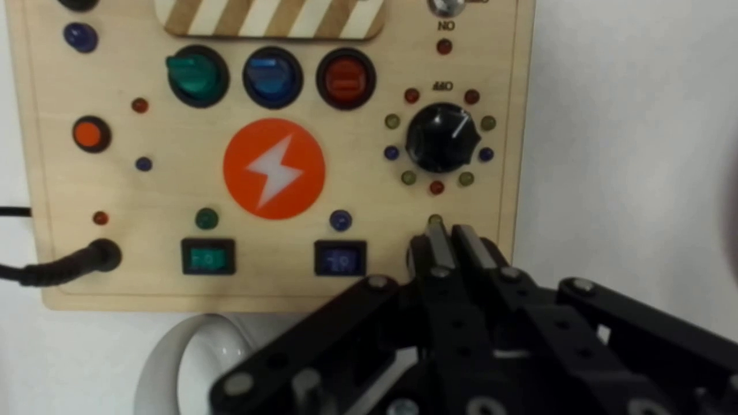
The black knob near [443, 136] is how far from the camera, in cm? 15.2
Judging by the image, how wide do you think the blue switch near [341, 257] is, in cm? 2.1
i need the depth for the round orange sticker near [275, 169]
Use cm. 16.5
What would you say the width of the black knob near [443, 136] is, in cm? 2.5
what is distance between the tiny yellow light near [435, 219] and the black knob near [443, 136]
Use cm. 3.4
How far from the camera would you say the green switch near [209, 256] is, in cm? 17.0
